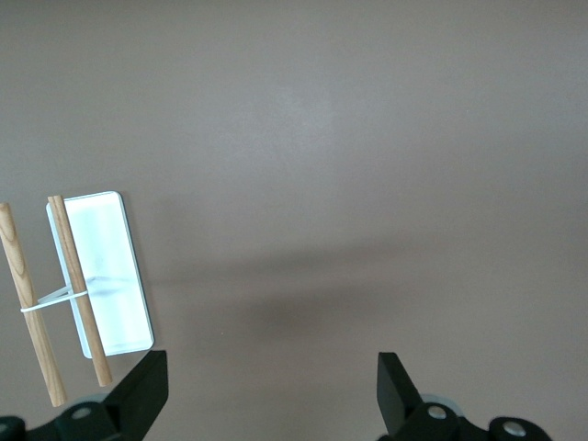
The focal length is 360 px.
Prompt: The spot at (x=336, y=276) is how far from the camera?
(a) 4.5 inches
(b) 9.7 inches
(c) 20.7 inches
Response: c

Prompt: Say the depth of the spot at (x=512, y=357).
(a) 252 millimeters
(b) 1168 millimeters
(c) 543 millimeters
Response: c

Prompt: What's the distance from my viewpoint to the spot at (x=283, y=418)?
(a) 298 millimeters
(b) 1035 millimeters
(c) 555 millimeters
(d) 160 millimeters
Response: c

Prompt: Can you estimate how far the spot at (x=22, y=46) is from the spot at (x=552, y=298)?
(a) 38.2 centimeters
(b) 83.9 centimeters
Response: b

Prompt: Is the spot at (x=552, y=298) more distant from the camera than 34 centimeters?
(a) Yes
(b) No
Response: a

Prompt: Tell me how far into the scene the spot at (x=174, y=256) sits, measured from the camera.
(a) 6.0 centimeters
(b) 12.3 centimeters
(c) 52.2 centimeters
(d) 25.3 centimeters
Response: c

